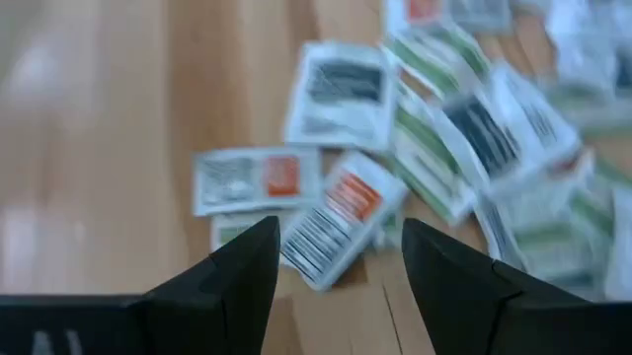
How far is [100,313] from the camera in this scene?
1.32 inches

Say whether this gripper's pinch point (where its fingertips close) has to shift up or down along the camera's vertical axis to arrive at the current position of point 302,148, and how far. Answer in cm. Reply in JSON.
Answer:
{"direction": "up", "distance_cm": 3.4}

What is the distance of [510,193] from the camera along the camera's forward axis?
0.133 metres

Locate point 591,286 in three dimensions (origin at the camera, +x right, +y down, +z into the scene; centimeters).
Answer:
(10.6, 4.1, 12.3)

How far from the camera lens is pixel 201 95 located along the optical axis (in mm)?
168

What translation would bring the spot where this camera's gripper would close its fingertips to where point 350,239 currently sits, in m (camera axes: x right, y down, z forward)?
(0.004, 0.007, 0.030)

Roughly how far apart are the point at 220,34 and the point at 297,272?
0.447 feet

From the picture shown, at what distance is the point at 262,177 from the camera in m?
0.151

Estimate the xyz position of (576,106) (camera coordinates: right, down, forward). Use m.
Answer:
(0.118, -0.034, 0.144)

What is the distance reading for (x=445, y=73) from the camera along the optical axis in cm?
15.4

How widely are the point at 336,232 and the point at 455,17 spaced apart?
0.126 metres

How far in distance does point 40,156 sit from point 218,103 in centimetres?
9.9

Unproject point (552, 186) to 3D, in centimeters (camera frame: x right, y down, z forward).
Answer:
(9.9, 0.3, 13.4)

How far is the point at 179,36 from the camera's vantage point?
0.591 feet

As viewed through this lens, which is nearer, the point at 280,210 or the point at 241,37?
the point at 280,210

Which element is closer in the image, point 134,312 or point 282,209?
point 134,312

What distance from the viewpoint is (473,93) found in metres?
0.150

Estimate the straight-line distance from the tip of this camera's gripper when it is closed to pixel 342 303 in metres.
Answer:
0.041

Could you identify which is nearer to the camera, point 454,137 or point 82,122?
point 454,137

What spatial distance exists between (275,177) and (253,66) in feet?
0.211

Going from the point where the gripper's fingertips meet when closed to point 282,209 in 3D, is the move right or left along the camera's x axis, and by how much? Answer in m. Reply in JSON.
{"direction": "left", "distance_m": 0.026}

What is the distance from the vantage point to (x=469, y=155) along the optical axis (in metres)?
0.140

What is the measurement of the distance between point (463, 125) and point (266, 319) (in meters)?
0.117

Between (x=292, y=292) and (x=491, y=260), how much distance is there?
0.281ft

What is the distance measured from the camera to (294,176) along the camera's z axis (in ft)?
0.493

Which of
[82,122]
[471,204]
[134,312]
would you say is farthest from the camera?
[82,122]

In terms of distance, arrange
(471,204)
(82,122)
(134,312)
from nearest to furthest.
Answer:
(134,312) < (471,204) < (82,122)
